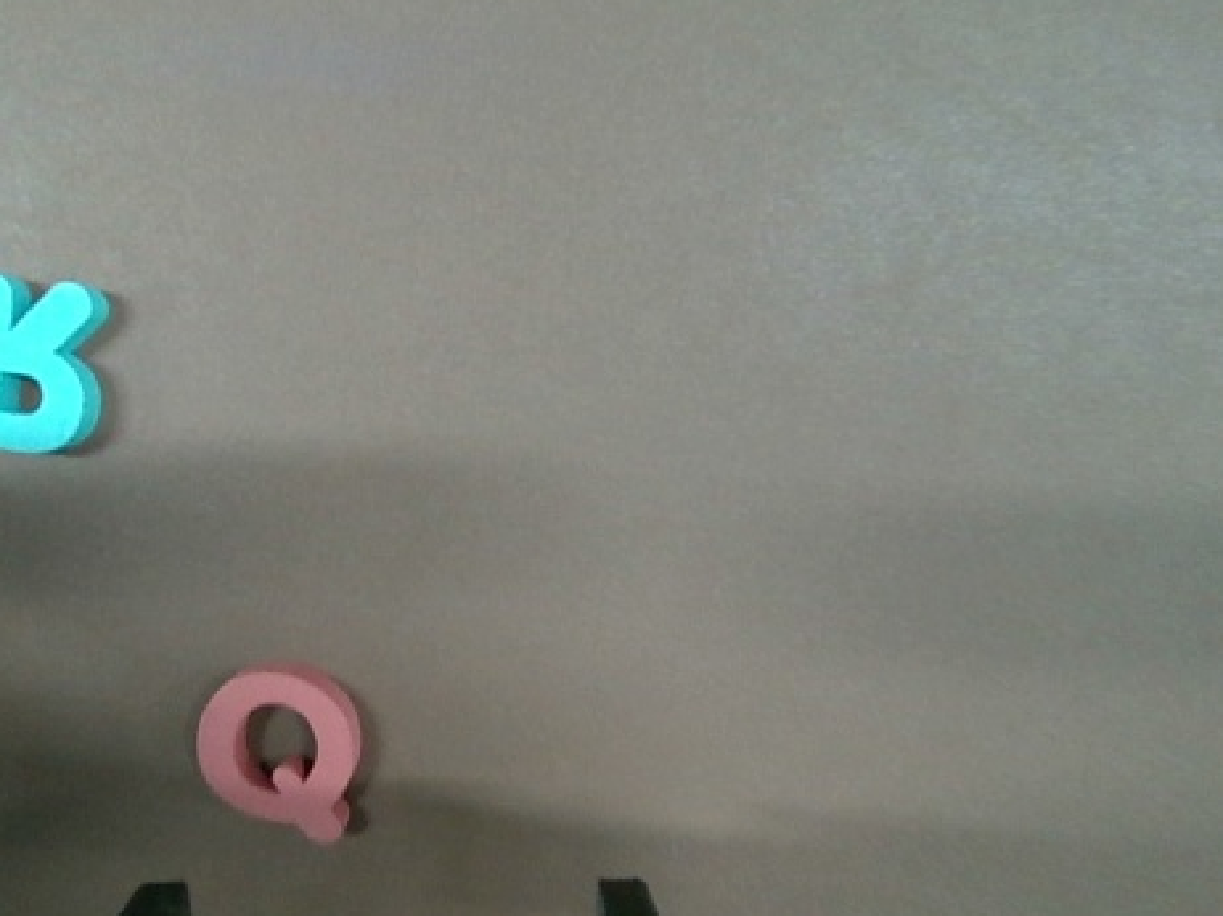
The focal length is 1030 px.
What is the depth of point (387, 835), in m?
0.214
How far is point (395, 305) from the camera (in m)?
0.196
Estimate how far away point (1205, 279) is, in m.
0.180
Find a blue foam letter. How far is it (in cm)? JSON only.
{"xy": [17, 345], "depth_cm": 19.7}
